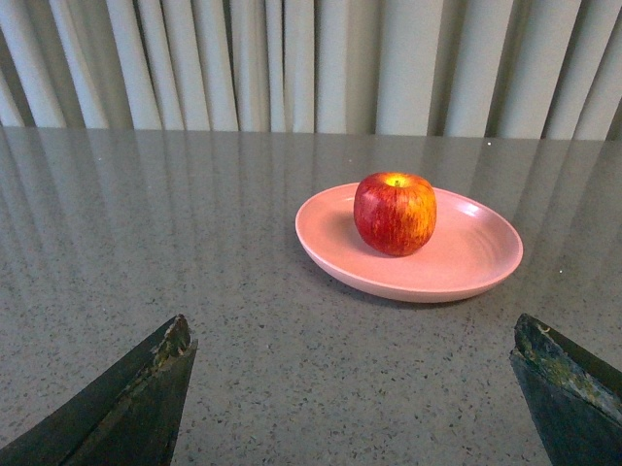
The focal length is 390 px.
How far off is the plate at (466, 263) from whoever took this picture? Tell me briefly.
About 13.1 inches from the camera.
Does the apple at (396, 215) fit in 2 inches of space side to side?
no
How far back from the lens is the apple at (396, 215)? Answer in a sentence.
The camera is 12.2 inches from the apple at (396, 215).
